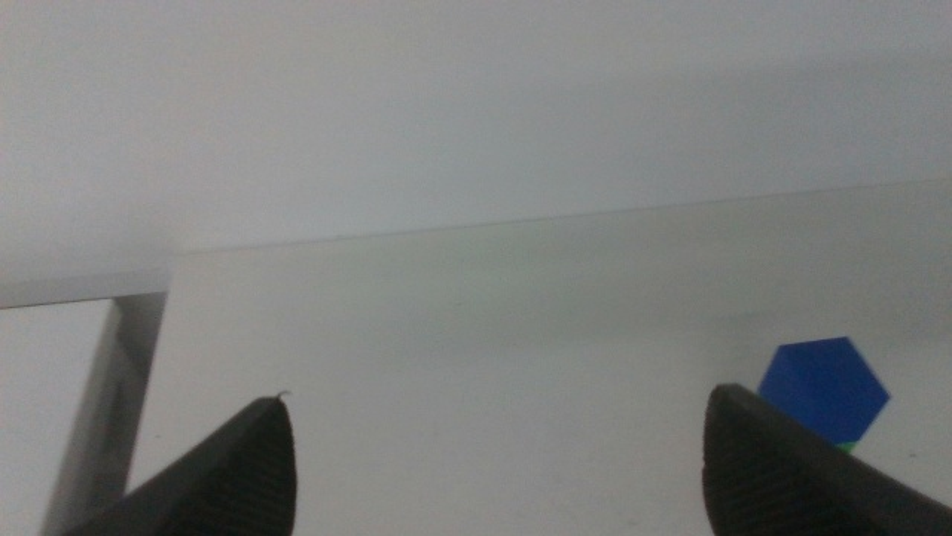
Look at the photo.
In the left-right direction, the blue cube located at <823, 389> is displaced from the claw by 213 millimeters right.
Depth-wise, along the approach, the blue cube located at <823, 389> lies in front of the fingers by 267 millimeters.
